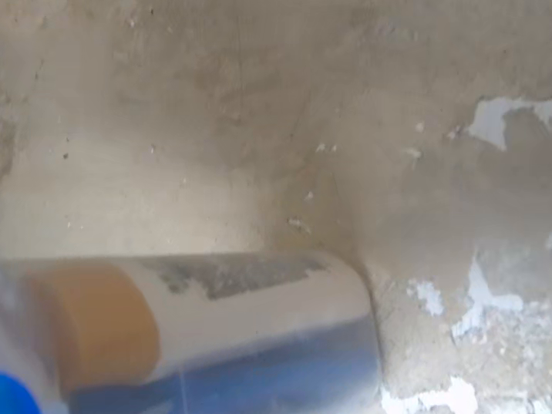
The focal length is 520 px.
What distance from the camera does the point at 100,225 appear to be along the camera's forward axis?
326 mm

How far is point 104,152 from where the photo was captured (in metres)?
0.324

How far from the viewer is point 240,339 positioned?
143mm

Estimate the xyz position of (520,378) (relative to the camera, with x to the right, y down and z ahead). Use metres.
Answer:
(0.082, 0.054, 0.167)

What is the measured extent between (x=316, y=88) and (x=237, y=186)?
0.197ft

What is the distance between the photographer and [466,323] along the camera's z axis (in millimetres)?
178

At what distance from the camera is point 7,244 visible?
40.3 cm

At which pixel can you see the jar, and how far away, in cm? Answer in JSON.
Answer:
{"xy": [228, 322], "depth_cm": 14.2}

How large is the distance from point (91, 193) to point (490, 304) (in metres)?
0.248

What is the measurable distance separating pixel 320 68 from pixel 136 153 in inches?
5.13

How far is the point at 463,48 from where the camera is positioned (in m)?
0.182

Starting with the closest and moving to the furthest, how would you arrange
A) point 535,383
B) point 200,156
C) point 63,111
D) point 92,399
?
point 92,399 < point 535,383 < point 200,156 < point 63,111

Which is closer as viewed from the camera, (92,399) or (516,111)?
(92,399)

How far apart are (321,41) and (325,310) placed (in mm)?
109

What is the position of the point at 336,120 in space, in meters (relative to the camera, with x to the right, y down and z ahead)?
(0.027, -0.034, 0.216)

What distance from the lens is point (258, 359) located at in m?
0.145

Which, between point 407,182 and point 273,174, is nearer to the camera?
point 407,182

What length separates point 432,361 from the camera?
187 mm
